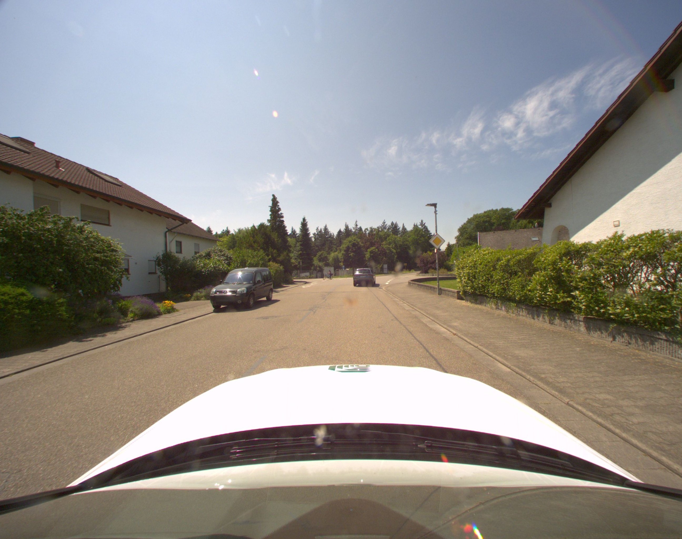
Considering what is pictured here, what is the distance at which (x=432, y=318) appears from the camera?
756 centimetres

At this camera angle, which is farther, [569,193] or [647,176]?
[569,193]

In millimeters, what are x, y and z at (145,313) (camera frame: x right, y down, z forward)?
(-7000, 1582, 8908)

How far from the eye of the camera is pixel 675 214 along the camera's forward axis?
6.71 meters

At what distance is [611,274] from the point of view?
14.9 feet

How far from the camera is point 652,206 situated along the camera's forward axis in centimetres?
723

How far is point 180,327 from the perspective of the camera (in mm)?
7536

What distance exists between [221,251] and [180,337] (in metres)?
15.7

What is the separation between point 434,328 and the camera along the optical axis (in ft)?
21.6

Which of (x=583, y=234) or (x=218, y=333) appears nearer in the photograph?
(x=218, y=333)

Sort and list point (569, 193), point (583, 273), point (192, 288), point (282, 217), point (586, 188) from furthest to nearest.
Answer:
point (282, 217) → point (192, 288) → point (569, 193) → point (586, 188) → point (583, 273)

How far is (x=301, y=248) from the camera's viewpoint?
56.9 meters

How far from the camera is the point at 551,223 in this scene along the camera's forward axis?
35.7 ft

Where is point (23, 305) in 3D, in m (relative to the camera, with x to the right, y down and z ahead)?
(-7.08, 0.82, 5.61)

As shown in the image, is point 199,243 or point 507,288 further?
point 199,243

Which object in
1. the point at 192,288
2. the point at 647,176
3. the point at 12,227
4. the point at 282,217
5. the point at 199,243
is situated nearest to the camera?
the point at 12,227

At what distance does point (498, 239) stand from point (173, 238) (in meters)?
45.6

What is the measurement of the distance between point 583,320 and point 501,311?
9.11ft

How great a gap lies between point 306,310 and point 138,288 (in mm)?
12578

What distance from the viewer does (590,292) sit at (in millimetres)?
4780

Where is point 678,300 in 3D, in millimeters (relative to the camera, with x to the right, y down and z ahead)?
(4606, 444, 3527)

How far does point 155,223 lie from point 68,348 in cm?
1417

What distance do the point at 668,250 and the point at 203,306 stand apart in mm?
14279
